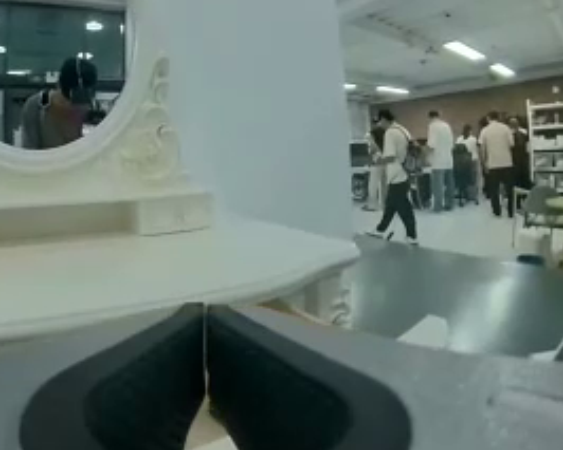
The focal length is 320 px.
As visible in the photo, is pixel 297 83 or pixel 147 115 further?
pixel 297 83

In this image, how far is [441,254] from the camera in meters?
3.184

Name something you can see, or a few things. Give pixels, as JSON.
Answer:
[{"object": "oval mirror", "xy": [45, 62]}]

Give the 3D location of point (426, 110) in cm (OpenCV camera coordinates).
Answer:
(272.2, -196.4, 557.1)

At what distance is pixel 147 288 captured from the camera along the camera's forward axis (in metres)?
0.380

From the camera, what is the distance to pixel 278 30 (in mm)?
917

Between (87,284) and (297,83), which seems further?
(297,83)

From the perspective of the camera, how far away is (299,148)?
3.398ft

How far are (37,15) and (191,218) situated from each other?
23.70 inches

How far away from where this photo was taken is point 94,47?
587 mm

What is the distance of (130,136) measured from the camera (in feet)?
2.135

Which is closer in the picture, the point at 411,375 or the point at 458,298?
the point at 411,375

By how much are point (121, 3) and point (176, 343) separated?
0.851 m

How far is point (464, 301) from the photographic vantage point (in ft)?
7.221

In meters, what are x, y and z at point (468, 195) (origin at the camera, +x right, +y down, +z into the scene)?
(3.489, -0.426, 5.811)

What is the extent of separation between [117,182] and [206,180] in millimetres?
239

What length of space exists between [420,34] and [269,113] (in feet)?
15.668

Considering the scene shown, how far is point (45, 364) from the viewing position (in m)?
0.066
